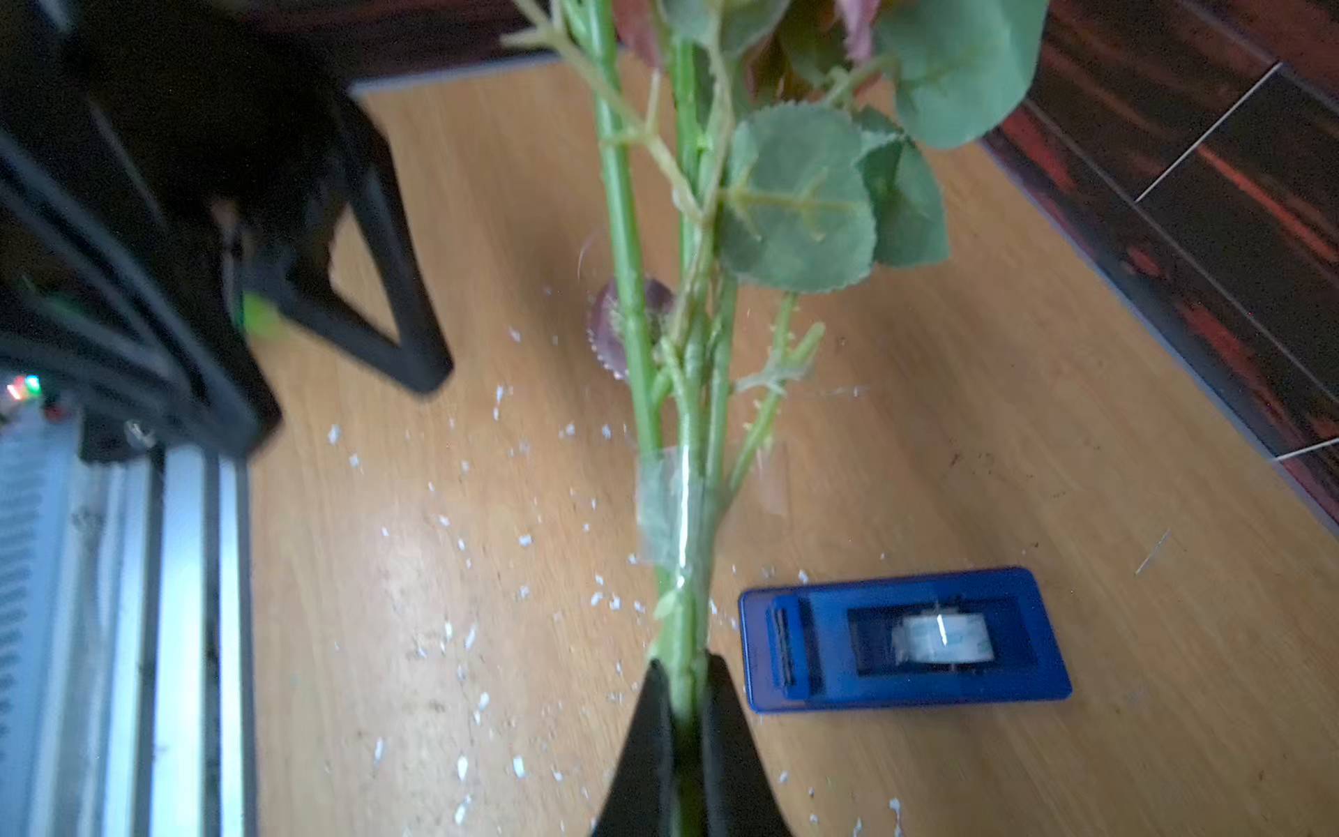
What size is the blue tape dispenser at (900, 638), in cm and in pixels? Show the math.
Real size ≈ 15.5 cm
Opposite edges: (744, 646), (1052, 632)
Size in the image = √((1052 − 744)² + (646 − 632)²) = 308 px
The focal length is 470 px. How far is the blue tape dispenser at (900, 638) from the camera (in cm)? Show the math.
Distance = focal length × real size ÷ size in the image = 470 × 15.5 ÷ 308 = 23.7 cm
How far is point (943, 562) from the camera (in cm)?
31.3
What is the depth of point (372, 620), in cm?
27.7
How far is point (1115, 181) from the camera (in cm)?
43.0
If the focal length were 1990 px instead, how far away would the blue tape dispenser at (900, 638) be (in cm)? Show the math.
Distance = focal length × real size ÷ size in the image = 1990 × 15.5 ÷ 308 = 100.1 cm
